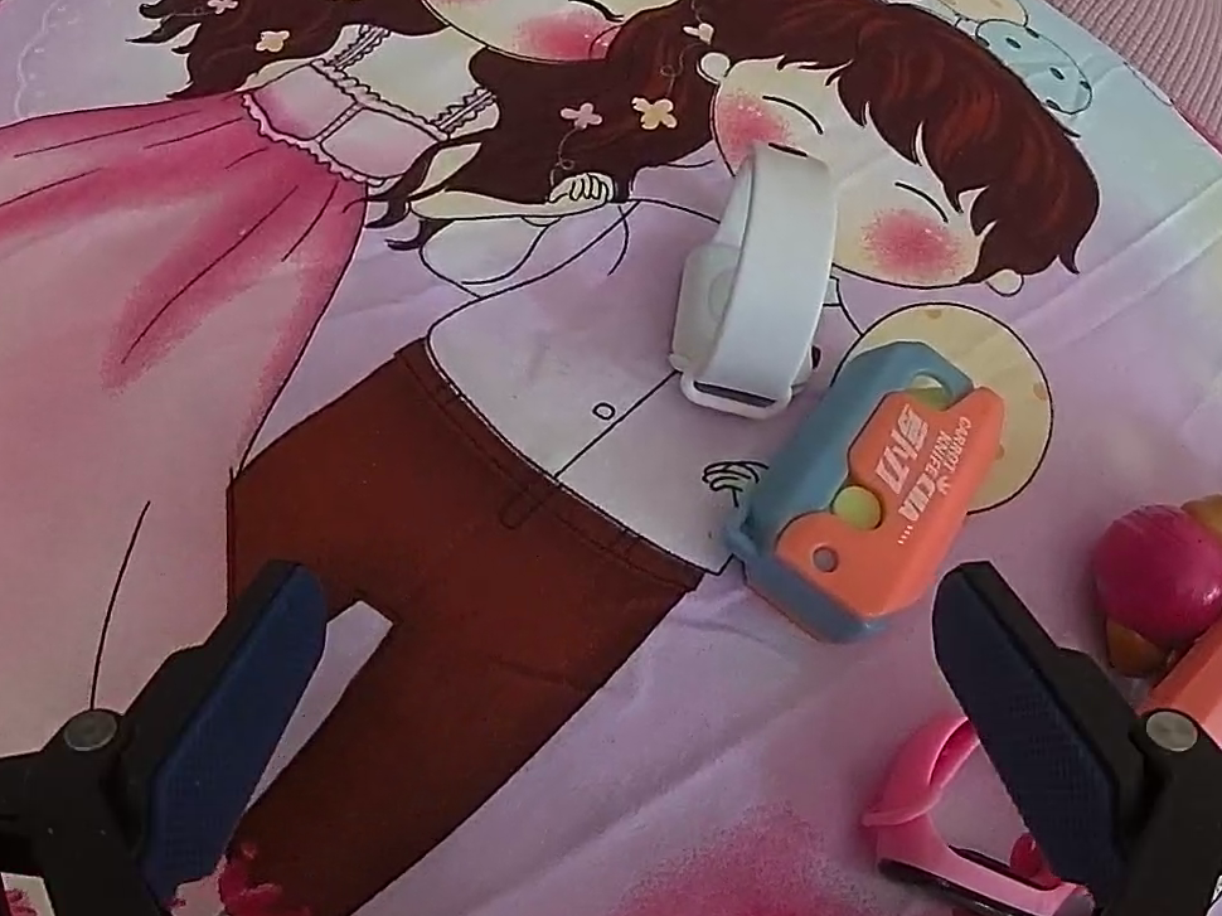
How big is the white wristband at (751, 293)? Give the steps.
Real span ≈ 5.9 cm
Opposite edges: (725, 412), (784, 150)
Span in pixels = sqrt((784 - 725)^2 + (412 - 150)^2) = 269 px
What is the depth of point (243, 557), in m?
0.136
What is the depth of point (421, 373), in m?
0.164
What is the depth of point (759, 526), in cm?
14.7
